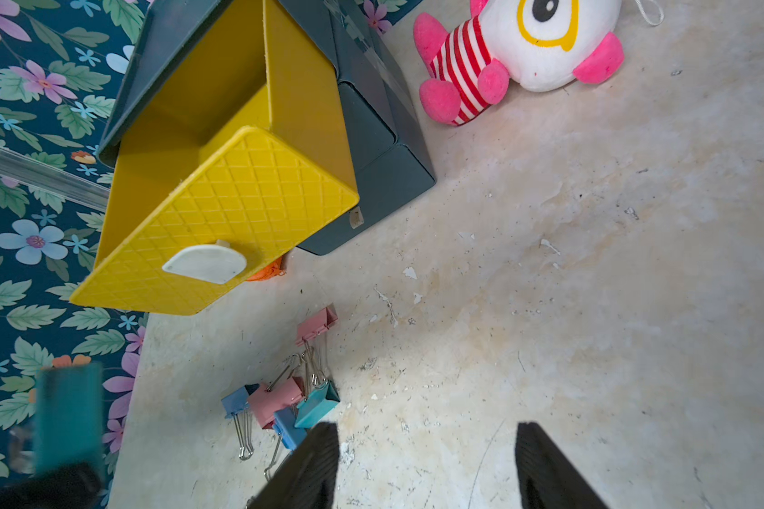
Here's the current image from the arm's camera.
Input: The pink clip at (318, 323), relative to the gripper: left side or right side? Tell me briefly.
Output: Looks like left.
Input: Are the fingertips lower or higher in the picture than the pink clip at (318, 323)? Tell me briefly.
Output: The fingertips are lower in the picture.
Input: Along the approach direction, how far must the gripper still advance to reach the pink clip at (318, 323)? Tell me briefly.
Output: Roughly 22.7 centimeters.
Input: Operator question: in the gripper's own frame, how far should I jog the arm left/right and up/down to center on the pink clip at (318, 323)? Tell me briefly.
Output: Move 12.2 centimeters left and 12.9 centimeters down.
